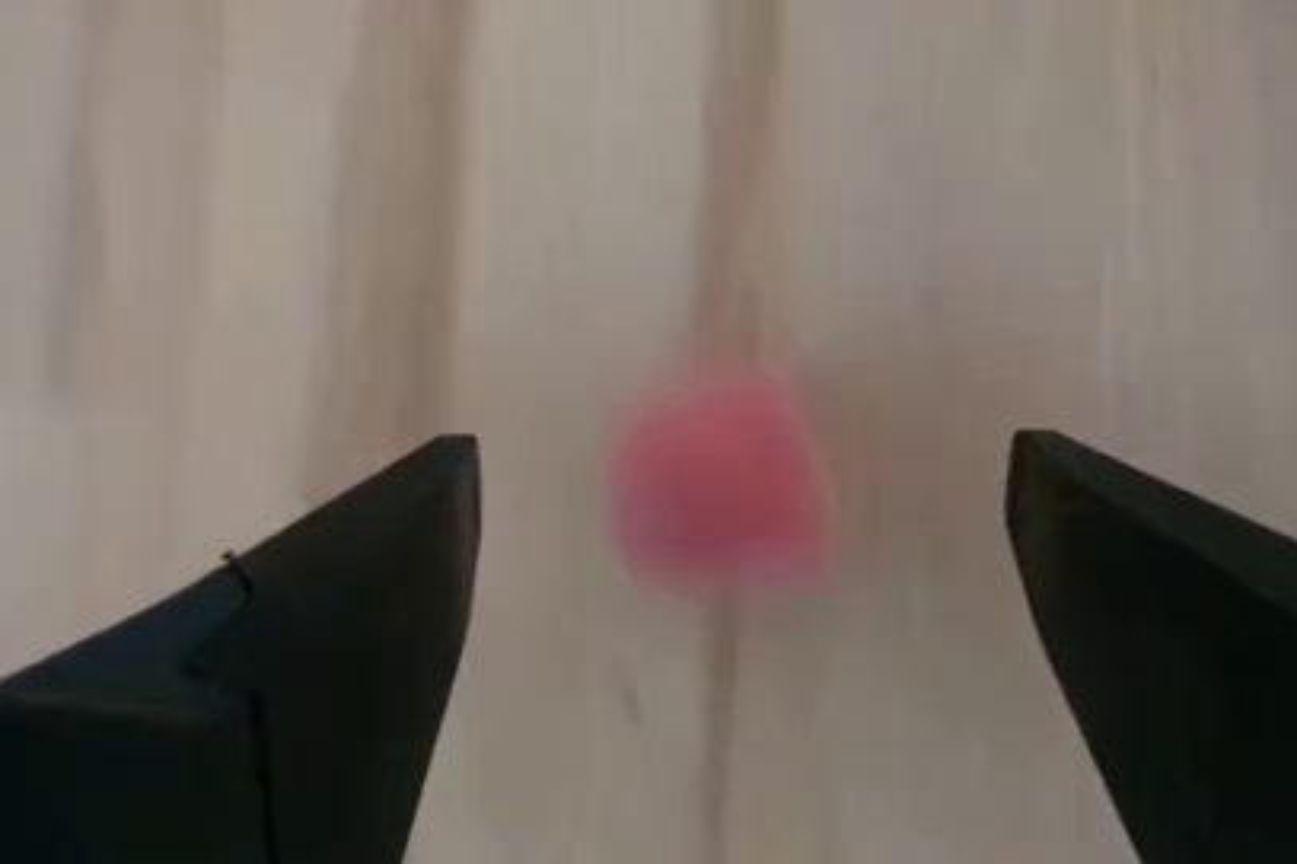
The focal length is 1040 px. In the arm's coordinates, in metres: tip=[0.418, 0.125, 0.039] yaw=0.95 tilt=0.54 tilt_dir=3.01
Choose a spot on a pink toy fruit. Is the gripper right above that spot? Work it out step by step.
Pink toy fruit: at (718, 505)
Going straight down, the gripper lands at: (791, 460)
Error right in the picture ≈ -0.010 m
Error up in the picture ≈ -0.006 m
Picture right, in the arm's axes = (cos(yaw), sin(yaw)) = (cos(0.95), sin(0.95)) = (0.582, 0.813)
Picture up, in the arm's axes = (-sin(yaw), cos(yaw)) = (-0.813, 0.582)
Move = error right * picture right + error up * picture up = -0.010 * (0.582, 0.813) + (-0.006) * (-0.813, 0.582) = (-0.001, -0.012) m
Target = tip + move = (0.418, 0.125) + (-0.001, -0.012) = (0.417, 0.113) m
Length of the move = sqrt((-0.001)^2 + (-0.012)^2) = 0.012 m
Lined up (within 0.02 m)? 0.012 < 0.02, so yes
